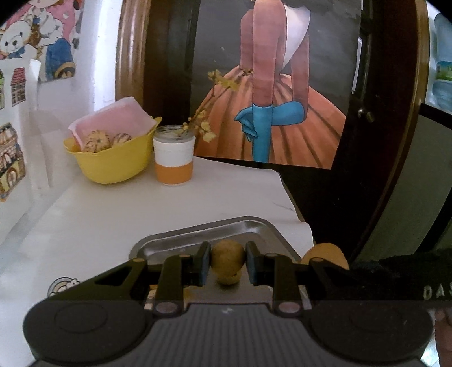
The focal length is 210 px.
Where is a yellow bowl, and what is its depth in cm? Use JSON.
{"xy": [112, 161], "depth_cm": 33.0}
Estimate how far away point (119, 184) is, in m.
0.391
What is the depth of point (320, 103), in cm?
66.5
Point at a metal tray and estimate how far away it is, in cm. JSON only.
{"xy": [240, 225], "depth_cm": 30.7}
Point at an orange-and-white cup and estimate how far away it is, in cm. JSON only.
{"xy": [173, 155], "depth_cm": 37.3}
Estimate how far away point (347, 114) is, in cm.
68.5
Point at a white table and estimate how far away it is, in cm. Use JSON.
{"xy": [112, 220], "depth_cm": 30.1}
